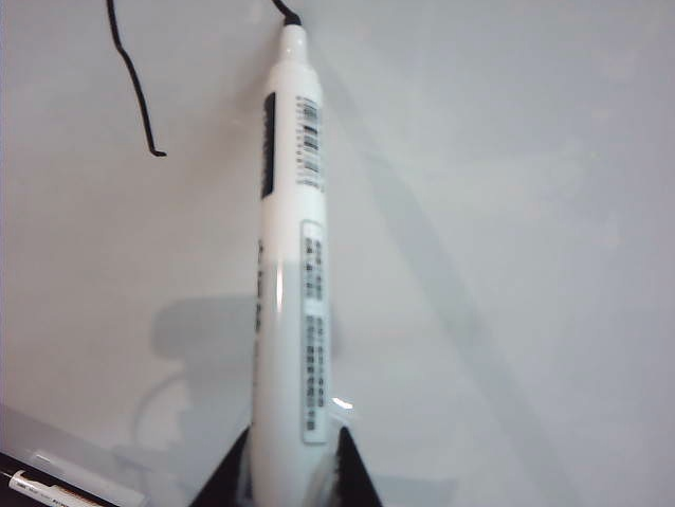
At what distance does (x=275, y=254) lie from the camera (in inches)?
4.29

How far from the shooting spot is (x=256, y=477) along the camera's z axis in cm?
8.3

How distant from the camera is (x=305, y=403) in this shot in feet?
0.317

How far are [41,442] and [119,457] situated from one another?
0.255 ft

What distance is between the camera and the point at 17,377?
0.328 m

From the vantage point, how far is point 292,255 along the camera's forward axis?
0.110m

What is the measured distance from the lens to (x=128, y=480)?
0.354 m

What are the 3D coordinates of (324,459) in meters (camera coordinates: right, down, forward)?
(-0.002, 0.038, 0.090)

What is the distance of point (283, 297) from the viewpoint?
105mm

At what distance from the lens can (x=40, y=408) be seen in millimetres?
339

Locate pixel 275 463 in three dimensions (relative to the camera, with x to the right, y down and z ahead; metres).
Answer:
(-0.011, 0.038, 0.088)

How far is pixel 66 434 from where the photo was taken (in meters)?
0.347

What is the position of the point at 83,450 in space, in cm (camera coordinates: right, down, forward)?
(-18.4, 14.2, 35.2)

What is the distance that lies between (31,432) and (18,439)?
0.092ft
